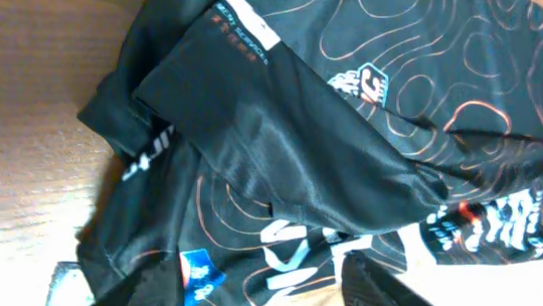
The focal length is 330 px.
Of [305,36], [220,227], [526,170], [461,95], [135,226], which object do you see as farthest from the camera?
[526,170]

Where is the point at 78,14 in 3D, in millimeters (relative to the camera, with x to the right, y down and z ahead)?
(-87, -62, 143)

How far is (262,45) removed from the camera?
162 millimetres

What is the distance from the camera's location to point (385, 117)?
0.24 metres

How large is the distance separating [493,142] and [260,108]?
0.27 metres

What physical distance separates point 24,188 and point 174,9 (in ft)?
0.35

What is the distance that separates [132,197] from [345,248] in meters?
0.14

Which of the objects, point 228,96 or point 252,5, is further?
point 252,5

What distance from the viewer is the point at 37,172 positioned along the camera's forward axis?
0.14m

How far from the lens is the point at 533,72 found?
0.36 metres

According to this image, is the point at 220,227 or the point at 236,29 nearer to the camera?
the point at 236,29

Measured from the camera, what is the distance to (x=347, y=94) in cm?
22.4

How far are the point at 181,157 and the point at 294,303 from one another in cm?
12.9

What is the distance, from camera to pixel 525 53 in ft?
1.15

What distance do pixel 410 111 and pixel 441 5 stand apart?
9.4 centimetres

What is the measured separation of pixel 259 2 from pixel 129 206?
13.1cm

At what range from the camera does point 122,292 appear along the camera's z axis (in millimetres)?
66

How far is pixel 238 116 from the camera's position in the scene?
0.514 ft

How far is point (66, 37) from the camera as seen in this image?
141 millimetres

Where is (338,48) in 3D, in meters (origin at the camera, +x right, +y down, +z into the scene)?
(0.044, -0.070, 0.220)

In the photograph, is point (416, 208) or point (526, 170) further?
point (526, 170)

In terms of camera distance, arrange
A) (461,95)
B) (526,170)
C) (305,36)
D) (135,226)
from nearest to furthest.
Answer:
(135,226), (305,36), (461,95), (526,170)

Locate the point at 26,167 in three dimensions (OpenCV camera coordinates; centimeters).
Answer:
(-10.7, 0.6, 13.7)
